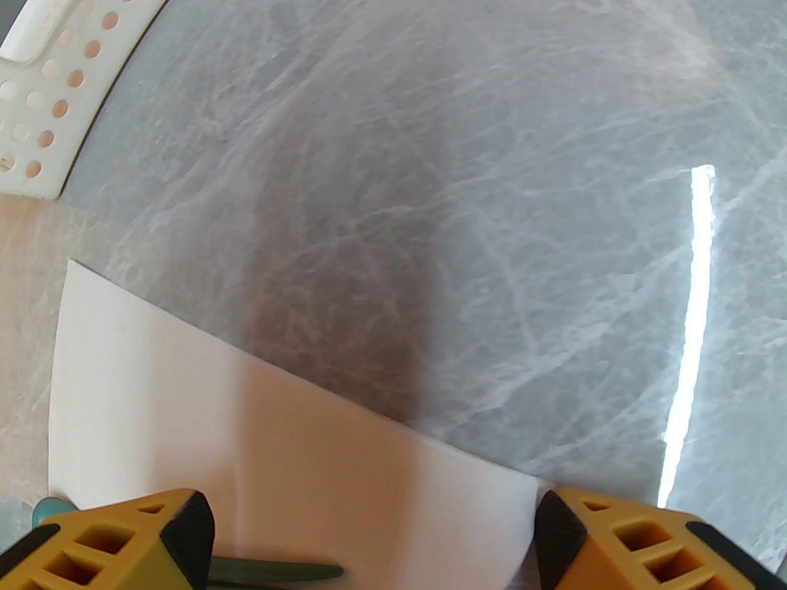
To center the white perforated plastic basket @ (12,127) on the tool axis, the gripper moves 5 inches left and 3 inches up.
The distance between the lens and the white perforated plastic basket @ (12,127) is 5 inches.
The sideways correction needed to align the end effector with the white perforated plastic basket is 5 inches left.
